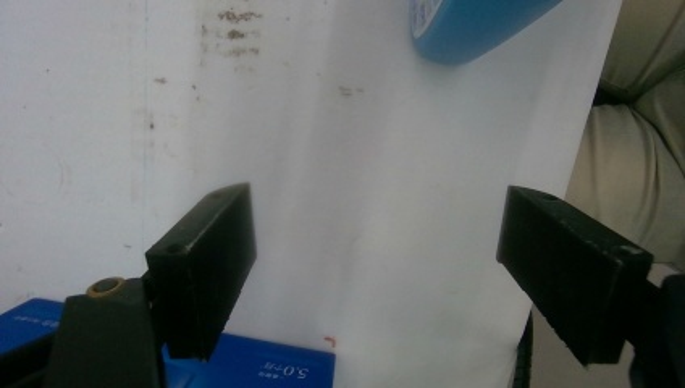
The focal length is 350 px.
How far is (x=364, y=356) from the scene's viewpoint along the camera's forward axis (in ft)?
0.90

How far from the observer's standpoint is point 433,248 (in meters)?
0.25

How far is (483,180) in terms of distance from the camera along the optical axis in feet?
0.80

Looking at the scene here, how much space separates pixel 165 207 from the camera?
0.26 m

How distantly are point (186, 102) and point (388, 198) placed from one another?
0.15 meters

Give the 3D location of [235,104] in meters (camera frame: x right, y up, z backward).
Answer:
(-0.073, 0.061, -0.238)

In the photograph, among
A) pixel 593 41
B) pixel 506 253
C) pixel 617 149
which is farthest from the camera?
pixel 617 149

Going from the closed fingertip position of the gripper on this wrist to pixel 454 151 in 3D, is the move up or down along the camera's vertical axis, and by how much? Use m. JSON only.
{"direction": "up", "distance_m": 0.037}

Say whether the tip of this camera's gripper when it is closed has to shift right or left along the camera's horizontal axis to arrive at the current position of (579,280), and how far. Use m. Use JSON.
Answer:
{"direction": "right", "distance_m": 0.039}

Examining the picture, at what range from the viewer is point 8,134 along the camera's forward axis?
248 mm

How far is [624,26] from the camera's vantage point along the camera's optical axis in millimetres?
349

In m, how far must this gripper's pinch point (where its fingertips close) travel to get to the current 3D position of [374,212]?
0.14

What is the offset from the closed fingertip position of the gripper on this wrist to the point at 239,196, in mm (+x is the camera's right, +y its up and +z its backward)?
(-37, 7, 21)

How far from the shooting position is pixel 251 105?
0.24 metres

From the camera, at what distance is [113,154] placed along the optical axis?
24.8cm

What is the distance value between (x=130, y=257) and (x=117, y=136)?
0.09m

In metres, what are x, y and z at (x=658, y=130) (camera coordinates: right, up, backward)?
(0.326, 0.066, -0.359)

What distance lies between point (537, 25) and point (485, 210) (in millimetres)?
125

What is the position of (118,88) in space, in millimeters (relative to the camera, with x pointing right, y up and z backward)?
(-154, 73, -238)

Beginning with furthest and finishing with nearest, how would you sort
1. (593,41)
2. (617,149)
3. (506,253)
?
(617,149) → (593,41) → (506,253)

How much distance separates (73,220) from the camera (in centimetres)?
26.0

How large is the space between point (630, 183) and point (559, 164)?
0.581ft

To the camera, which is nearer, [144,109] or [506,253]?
[506,253]

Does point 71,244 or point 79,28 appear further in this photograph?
point 71,244

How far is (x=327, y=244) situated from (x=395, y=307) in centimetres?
7.1

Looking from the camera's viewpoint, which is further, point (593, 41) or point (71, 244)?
point (71, 244)

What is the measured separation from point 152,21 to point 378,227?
205 mm
